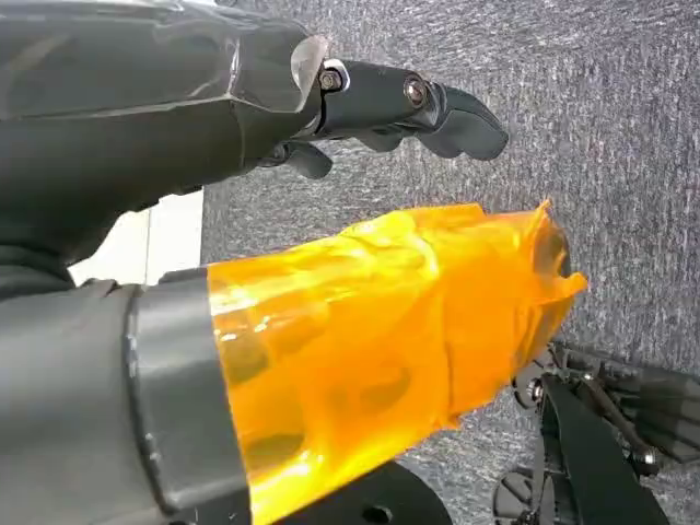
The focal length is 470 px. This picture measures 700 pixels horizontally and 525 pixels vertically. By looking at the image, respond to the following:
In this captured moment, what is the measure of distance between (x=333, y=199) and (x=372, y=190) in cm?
8.4

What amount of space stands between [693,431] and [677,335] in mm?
89

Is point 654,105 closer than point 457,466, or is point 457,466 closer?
point 654,105

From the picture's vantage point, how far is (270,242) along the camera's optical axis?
0.861 m

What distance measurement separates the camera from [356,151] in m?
0.714

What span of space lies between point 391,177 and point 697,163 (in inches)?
14.64

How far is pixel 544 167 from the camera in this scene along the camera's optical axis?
0.506m

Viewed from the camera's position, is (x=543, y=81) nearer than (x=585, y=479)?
No

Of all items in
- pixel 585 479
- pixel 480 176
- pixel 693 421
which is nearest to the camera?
pixel 585 479

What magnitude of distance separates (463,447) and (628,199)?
0.362 meters

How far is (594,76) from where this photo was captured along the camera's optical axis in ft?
1.525

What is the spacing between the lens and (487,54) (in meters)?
0.554

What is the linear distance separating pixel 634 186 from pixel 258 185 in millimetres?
638

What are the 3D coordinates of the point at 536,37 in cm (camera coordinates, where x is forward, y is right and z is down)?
(50.8, 21.0, -25.3)

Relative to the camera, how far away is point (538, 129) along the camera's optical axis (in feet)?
1.670

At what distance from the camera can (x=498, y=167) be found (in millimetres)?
546

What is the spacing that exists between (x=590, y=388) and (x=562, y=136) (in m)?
0.267

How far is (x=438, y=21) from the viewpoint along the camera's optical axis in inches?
23.74

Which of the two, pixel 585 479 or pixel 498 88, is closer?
pixel 585 479

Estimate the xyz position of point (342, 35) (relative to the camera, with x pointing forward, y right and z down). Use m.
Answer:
(0.732, -0.009, -0.354)

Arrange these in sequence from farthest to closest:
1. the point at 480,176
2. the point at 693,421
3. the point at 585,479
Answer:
the point at 480,176, the point at 693,421, the point at 585,479

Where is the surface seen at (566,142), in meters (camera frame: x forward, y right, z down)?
(0.488, 0.235, -0.130)

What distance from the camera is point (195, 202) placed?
1.047 m
